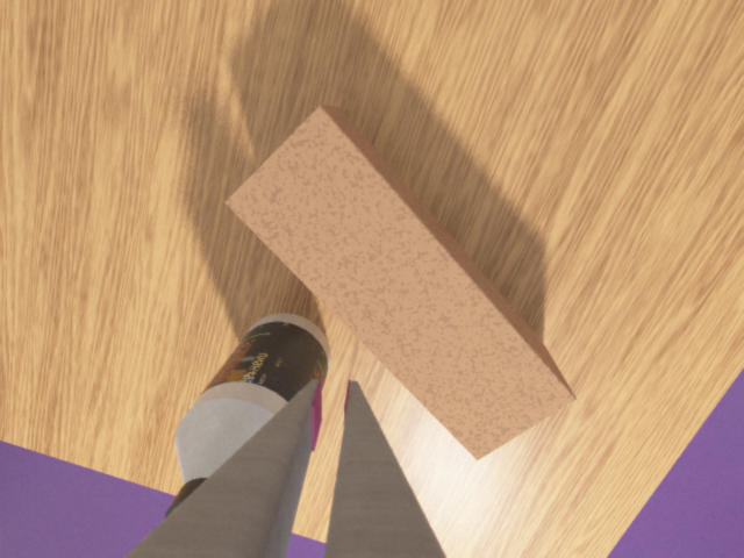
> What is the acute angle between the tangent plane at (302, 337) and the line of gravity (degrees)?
0°
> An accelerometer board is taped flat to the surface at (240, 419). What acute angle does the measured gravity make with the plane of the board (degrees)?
34°
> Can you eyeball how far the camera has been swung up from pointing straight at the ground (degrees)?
20°
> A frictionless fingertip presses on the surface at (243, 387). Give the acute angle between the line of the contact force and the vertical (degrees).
90°
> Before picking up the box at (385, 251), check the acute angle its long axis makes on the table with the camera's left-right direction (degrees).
48°
